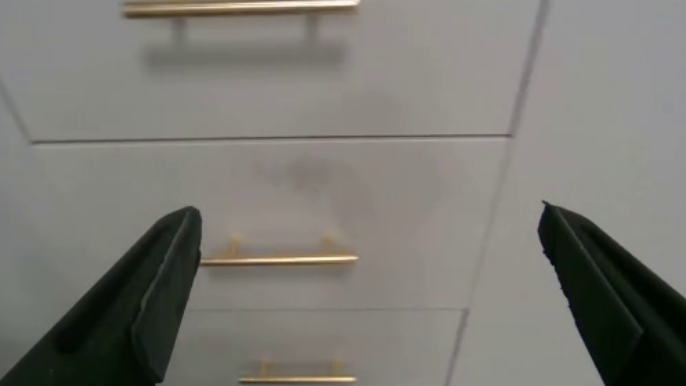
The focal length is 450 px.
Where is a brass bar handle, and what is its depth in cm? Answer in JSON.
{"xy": [177, 7], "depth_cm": 26.6}
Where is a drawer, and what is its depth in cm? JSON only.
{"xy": [404, 68], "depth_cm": 32.3}
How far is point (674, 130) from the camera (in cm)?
36.0
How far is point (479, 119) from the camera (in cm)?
35.4
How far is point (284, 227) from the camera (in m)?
0.431
